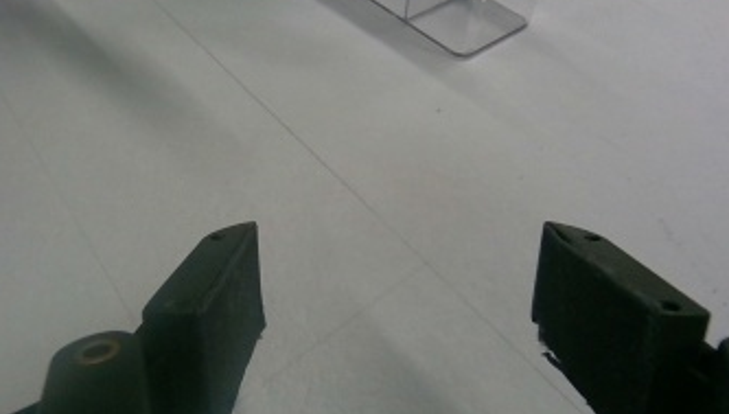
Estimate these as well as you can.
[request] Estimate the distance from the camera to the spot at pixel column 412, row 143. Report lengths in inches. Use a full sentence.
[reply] In camera coordinates, the spot at pixel column 412, row 143 has a depth of 8.4 inches.
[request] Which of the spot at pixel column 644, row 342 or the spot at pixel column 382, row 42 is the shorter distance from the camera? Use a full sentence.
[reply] Of the spot at pixel column 382, row 42 and the spot at pixel column 644, row 342, the one nearer the lens is the spot at pixel column 644, row 342.
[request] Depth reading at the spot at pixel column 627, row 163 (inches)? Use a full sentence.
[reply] In this image, the depth of the spot at pixel column 627, row 163 is roughly 8.3 inches.
